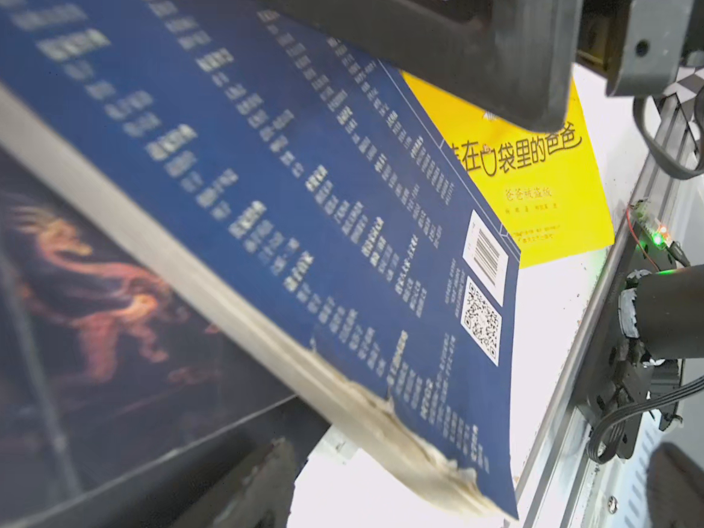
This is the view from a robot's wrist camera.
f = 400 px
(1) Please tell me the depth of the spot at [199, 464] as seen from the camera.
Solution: around 9.0 centimetres
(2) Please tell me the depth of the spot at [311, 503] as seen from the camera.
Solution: around 15.9 centimetres
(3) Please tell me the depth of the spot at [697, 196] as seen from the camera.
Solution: around 46.8 centimetres
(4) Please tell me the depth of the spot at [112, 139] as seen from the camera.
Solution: around 7.5 centimetres
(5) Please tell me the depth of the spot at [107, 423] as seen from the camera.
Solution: around 7.6 centimetres
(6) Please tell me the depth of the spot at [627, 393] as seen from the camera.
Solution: around 24.7 centimetres
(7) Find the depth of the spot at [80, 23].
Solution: around 7.7 centimetres
